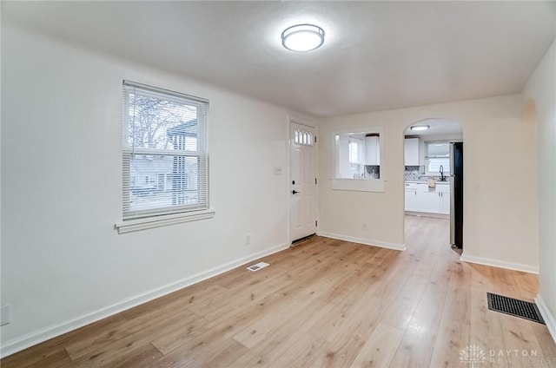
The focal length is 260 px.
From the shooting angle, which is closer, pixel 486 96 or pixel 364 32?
pixel 364 32

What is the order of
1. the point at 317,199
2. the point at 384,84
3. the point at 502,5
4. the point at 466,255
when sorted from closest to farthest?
the point at 502,5 < the point at 384,84 < the point at 466,255 < the point at 317,199

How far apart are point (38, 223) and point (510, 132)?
16.6 feet

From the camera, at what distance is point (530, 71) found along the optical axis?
2613 millimetres

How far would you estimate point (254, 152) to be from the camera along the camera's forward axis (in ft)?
12.1

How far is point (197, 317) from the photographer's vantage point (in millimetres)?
2277

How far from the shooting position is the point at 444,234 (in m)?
5.17

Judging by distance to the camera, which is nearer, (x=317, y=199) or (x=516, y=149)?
(x=516, y=149)

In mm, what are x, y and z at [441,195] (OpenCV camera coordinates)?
(4308, 309, 6887)

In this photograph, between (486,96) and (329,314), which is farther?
(486,96)

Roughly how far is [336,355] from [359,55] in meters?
2.35

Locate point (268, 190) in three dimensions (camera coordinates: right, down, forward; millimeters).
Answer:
(-150, 98, 3939)

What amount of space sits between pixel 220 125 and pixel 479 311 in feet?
10.7

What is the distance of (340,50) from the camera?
2.18m

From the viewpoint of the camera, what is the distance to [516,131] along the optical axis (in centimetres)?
332

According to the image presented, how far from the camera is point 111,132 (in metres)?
2.30

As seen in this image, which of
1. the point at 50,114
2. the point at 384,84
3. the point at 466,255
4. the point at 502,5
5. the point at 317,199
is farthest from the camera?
the point at 317,199

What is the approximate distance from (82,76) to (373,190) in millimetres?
4116

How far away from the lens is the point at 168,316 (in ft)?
7.52

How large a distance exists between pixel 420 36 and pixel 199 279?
3.11 meters

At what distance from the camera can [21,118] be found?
73.5 inches

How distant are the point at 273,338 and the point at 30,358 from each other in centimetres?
166

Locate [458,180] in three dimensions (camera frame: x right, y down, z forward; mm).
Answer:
(2916, -63, 4234)
